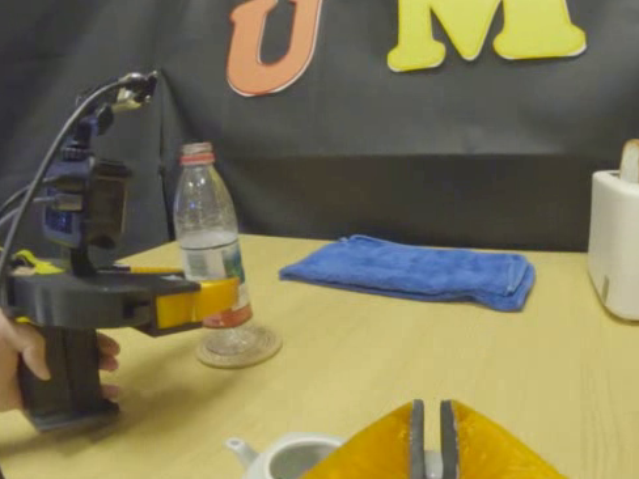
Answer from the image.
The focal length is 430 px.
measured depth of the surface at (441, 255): 0.598 meters
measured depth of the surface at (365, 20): 0.700 meters
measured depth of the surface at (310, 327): 0.453 meters
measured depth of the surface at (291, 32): 0.818 meters
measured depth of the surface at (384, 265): 0.586 meters
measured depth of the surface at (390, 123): 0.701 meters
